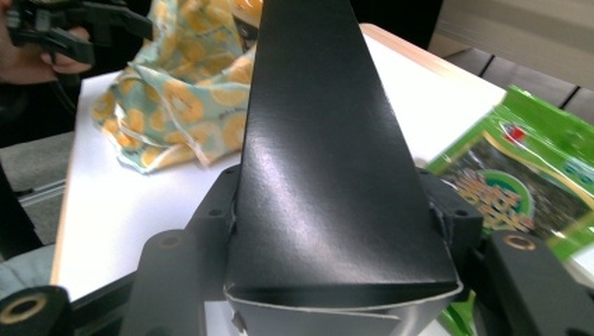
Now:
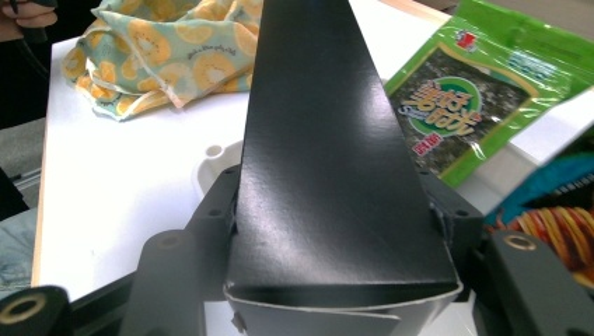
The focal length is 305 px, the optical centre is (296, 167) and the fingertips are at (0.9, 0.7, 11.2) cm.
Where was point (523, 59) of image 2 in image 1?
[582, 168]
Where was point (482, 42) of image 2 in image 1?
[533, 141]
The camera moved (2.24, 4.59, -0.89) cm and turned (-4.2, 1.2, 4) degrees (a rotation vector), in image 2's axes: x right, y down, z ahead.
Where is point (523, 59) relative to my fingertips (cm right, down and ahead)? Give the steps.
Match in image 1: (582, 168)
Lens distortion: small
With the camera's turn undone = (582, 168) rotated by (4.2, -1.2, -4) degrees = (570, 126)
Shift in y = 126 - 59 = 67 px
Pixels from centre = 126 - 167 = -41 px
Depth = (focal length × move down - pixels from centre × move ahead) / shift = (305 × 4.59 - (-41) × (-0.89)) / 67 = (1399.95 - 36.49) / 67 = 1363.46 / 67 = 20.4 cm
Right of the camera ≈ 15.4 cm
Down from the camera ≈ -7.3 cm
Offset = (right, down, depth) - fingertips = (15.4, -7.3, 20.4) - (0.9, 0.7, 11.2) = (14.5, -8.0, 9.2) cm
Between the fingers? no
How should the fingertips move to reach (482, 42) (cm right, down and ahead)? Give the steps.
Match in image 1: (533, 141)
Lens distortion: small
With the camera's turn undone = (533, 141) rotated by (4.2, -1.2, -4) degrees = (522, 103)
Shift in y = 103 - 42 = 61 px
Pixels from centre = 103 - 167 = -64 px
Depth = (focal length × move down - pixels from centre × move ahead) / shift = (305 × 4.59 - (-64) × (-0.89)) / 61 = (1399.95 - 56.96) / 61 = 1342.99 / 61 = 22.0 cm
Right of the camera ≈ 13.6 cm
Down from the camera ≈ -9.1 cm
Offset = (right, down, depth) - fingertips = (13.6, -9.1, 22.0) - (0.9, 0.7, 11.2) = (12.7, -9.8, 10.8) cm
Between the fingers? no
